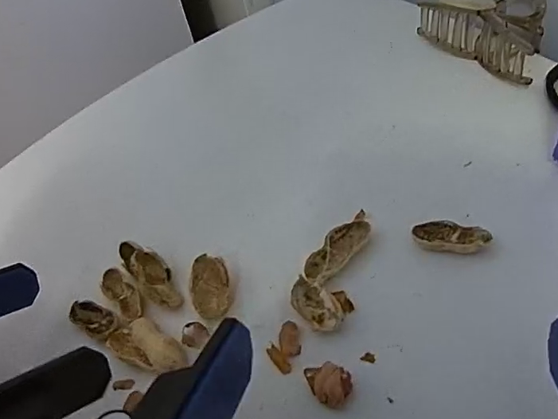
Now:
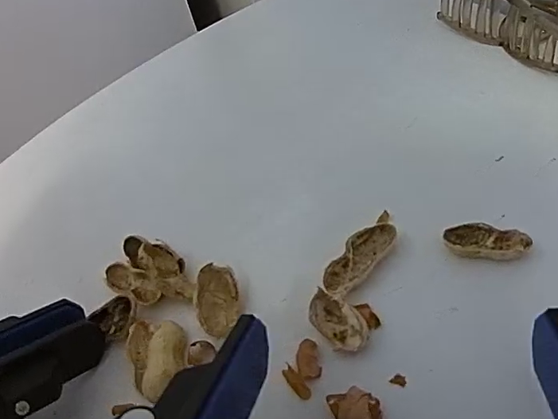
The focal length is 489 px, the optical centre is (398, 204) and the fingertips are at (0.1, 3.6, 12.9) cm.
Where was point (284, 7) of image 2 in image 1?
[276, 21]
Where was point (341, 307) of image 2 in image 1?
[319, 293]
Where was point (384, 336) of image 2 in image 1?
[358, 318]
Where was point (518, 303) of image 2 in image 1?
[482, 292]
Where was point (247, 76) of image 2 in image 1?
[239, 86]
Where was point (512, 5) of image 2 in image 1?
[485, 21]
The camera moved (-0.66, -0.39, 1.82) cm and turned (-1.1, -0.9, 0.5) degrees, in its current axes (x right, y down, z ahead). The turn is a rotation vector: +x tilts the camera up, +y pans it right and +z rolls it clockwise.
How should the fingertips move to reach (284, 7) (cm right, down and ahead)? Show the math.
Match in image 1: (276, 21)
Lens distortion: too large to triangulate
Depth: about 28.7 cm
Right of the camera: about -7.2 cm
Down from the camera: about -12.5 cm
Offset = (right, down, depth) - fingertips = (-7.2, -12.5, 28.7) - (0.1, 3.6, 12.9) = (-7.3, -16.1, 15.8) cm
Would closing now pinch that exact spot? no
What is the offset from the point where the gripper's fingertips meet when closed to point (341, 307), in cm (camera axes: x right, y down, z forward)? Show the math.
Match in image 1: (319, 293)
Lens distortion: small
With the camera's turn undone = (319, 293) rotated by (1.1, 0.9, -0.5) degrees = (328, 284)
Parallax in y = 284 - 307 = -23 px
Pixels from centre = 284 - 204 = 80 px
Depth = (focal length * move down - pixels from centre * move ahead) / parallax = (489 * (-0.39) - 80 * 1.82) / (-23) = (-190.71 - 145.6) / (-23) = -336.31 / (-23) = 14.6 cm
Right of the camera = (x - centre x) * depth / focal length = (341 - 398) * 14.6 / 489 = -1.7 cm
Down from the camera = (y - centre y) * depth / focal length = (307 - 204) * 14.6 / 489 = 3.1 cm
Offset = (right, down, depth) - fingertips = (-1.7, 3.1, 14.6) - (0.1, 3.6, 12.9) = (-1.8, -0.5, 1.7) cm
Would closing now pinch that exact spot? no
